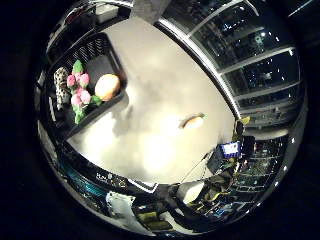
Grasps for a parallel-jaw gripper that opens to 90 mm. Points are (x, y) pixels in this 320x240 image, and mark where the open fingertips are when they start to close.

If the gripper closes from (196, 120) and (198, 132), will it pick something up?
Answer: No

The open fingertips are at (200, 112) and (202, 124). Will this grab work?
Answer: No

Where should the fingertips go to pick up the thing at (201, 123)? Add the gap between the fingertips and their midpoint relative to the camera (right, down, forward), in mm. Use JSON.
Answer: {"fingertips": [[192, 116], [194, 128]], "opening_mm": 82, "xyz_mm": [153, 142, 445]}

